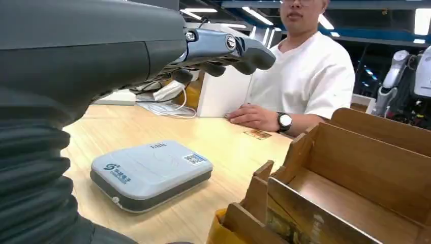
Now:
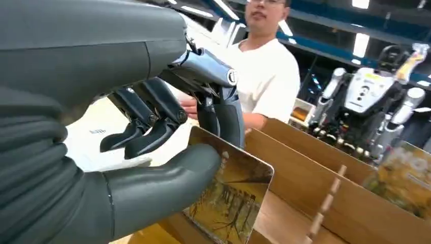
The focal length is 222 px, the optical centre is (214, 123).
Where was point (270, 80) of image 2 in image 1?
[320, 76]
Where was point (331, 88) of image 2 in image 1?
[392, 76]
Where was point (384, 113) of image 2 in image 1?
out of view
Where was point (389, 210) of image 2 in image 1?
out of view
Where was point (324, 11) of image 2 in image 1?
out of view
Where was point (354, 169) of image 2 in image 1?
out of view
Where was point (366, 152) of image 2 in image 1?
out of view
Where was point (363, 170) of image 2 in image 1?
out of view
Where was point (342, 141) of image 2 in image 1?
hidden
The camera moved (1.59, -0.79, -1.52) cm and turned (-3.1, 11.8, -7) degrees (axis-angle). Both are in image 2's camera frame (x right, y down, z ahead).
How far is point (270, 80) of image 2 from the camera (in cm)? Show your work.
In image 1: (320, 76)
Lens distortion: small
With the camera's turn undone = (320, 76) rotated by (3.1, -11.8, 7) degrees = (274, 77)
Disparity in x = 274 - 270 = 4 px, too small to triangulate
Estimated depth: about 85.9 cm
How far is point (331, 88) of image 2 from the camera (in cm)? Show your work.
In image 1: (392, 76)
Lens distortion: small
With the camera's turn undone = (392, 76) rotated by (3.1, -11.8, 7) degrees = (332, 87)
Disparity in x = 332 - 331 = 1 px, too small to triangulate
Estimated depth: about 192.2 cm
